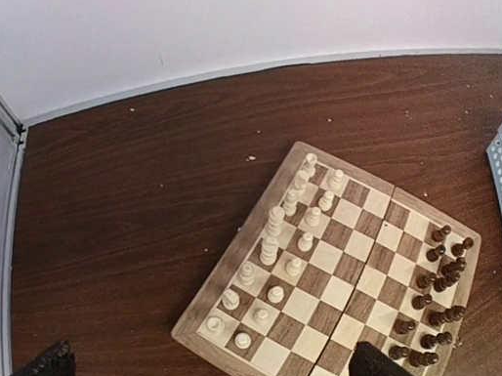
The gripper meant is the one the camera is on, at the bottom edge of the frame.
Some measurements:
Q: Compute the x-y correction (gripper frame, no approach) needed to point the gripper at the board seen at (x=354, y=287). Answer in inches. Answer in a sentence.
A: It's 6.0 inches right and 5.4 inches down.
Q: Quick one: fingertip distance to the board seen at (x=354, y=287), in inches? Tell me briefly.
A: Looks like 11.0 inches.
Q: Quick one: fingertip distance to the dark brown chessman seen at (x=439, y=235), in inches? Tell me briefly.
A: Looks like 14.1 inches.
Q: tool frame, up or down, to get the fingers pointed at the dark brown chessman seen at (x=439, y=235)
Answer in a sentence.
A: The gripper should go down.
